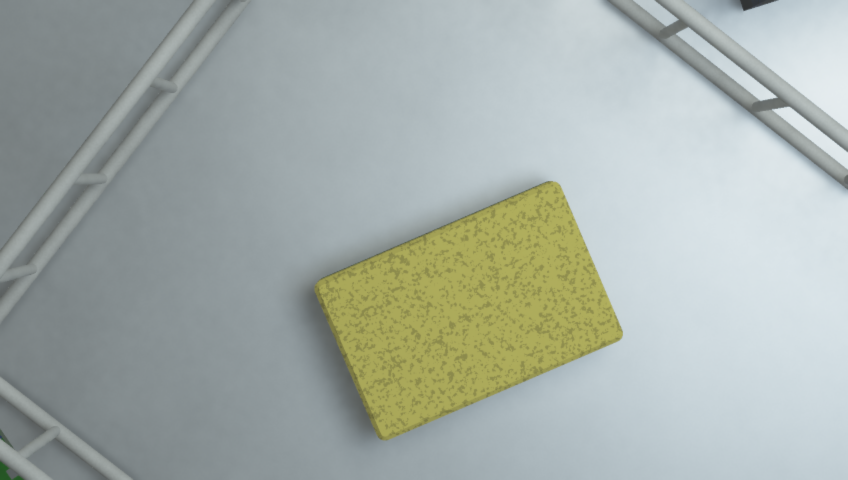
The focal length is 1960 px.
The distance from the camera to the sponge at [468, 310] is 81.8 centimeters.
The spot at [540, 323] is at a depth of 81.9 centimeters.
From the viewpoint of this photo, the spot at [384, 413] is 82.0 centimeters away.
The camera depth at the spot at [103, 96] is 84.0 centimeters.
The camera sees the spot at [112, 170] at a depth of 83.3 centimeters.
The spot at [807, 453] lies at roughly 84.6 centimeters from the camera.
